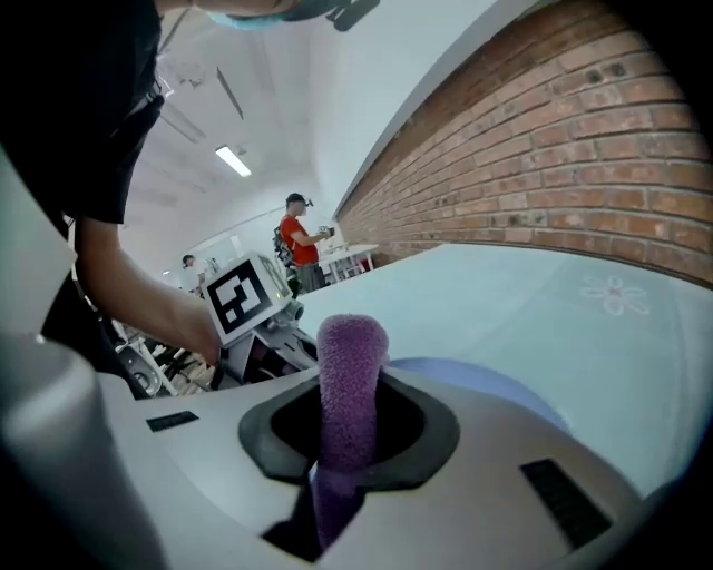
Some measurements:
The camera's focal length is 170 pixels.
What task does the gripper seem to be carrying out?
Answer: It seems to be handling a soft, fuzzy item at a table.
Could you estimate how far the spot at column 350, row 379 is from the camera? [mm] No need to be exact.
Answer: Around 77 millimetres.
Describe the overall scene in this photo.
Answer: A fisheye view looks past a gripper holding a fuzzy purple item over a pale table beside a brick wall. Someone in dark clothing stands close by on the left, with a device bearing a black-and-white square marker near their hand. Farther back in the white room, a person in a red top and a cap stands near a white table.
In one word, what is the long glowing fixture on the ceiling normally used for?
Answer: Lighting
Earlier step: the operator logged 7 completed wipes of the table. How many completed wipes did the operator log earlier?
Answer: 7 wipes
